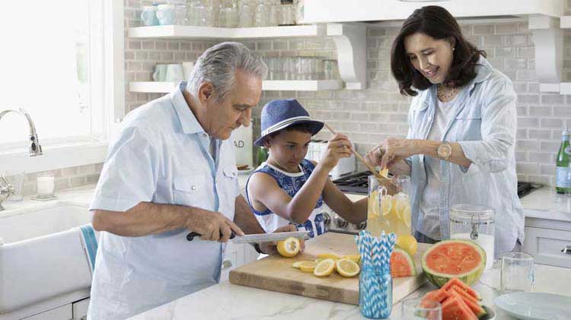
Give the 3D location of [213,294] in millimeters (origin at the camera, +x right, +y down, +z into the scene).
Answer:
(-209, 392, 2148)

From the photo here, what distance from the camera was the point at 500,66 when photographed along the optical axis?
4.33 metres

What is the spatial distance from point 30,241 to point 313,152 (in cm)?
209

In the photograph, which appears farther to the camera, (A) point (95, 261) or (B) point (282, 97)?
(B) point (282, 97)

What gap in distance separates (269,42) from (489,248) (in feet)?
10.2

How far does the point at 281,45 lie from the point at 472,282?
322 cm

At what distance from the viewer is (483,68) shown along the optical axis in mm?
2990

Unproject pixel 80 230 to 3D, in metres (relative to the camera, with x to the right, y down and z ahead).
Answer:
(-0.82, 0.28, 2.94)

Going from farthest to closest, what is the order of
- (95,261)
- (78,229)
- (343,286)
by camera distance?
(78,229)
(95,261)
(343,286)

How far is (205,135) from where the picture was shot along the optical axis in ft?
7.89

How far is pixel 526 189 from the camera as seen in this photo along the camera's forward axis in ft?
13.5

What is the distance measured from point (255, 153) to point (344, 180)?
0.98 m

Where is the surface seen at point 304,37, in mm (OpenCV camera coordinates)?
(132, -833, 5016)

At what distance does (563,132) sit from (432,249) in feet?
6.96

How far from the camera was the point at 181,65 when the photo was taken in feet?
15.6

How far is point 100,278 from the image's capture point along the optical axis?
2.42m

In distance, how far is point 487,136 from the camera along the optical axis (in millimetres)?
2896

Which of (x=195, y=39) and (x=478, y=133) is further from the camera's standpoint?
(x=195, y=39)

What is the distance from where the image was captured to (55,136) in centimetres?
439

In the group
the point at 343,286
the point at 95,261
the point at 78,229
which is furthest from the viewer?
the point at 78,229

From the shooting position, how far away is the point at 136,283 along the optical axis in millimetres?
2361

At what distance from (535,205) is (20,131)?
2812 mm

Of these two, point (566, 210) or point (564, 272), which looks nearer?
point (564, 272)
